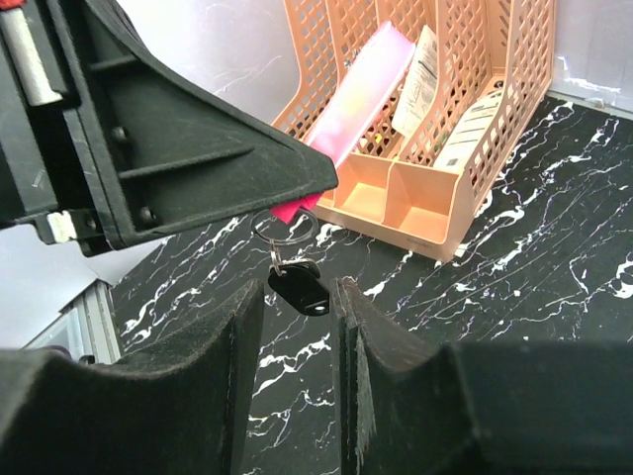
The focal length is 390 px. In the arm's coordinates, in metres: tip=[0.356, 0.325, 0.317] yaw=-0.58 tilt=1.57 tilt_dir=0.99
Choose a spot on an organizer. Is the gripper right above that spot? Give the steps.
Organizer: pixel (411, 205)
Where the gripper would land: (440, 441)
Error right in the image ≈ 0.027 m, after correcting for the viewing angle (in raw pixels, the point is left of the landing spot)
Error up in the image ≈ 0.278 m
Image right, in the arm's axes = (cos(yaw), sin(yaw)) = (cos(-0.58), sin(-0.58)) = (0.836, -0.548)
Image up, in the arm's axes = (-sin(yaw), cos(yaw)) = (0.548, 0.836)
Move = error right × image right + error up × image up = 0.027 × (0.836, -0.548) + 0.278 × (0.548, 0.836) = (0.175, 0.218) m
Target = tip + move = (0.356, 0.325) + (0.175, 0.218) = (0.531, 0.543) m
Distance to move = √(0.175² + 0.218²) = 0.280 m
Lined up (within 0.02 m)? 0.280 ≥ 0.02, so no
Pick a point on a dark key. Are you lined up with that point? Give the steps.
Dark key: pixel (298, 286)
Where the gripper would land: (440, 441)
Error right in the image ≈ -0.014 m
Error up in the image ≈ 0.020 m
Image right, in the arm's axes = (cos(yaw), sin(yaw)) = (cos(-0.58), sin(-0.58)) = (0.836, -0.548)
Image up, in the arm's axes = (-sin(yaw), cos(yaw)) = (0.548, 0.836)
Move = error right × image right + error up × image up = -0.014 × (0.836, -0.548) + 0.020 × (0.548, 0.836) = (-0.001, 0.024) m
Target = tip + move = (0.356, 0.325) + (-0.001, 0.024) = (0.355, 0.349) m
Distance to move = √((-0.001)² + 0.024²) = 0.024 m
Lined up (within 0.02 m)? 0.024 ≥ 0.02, so no
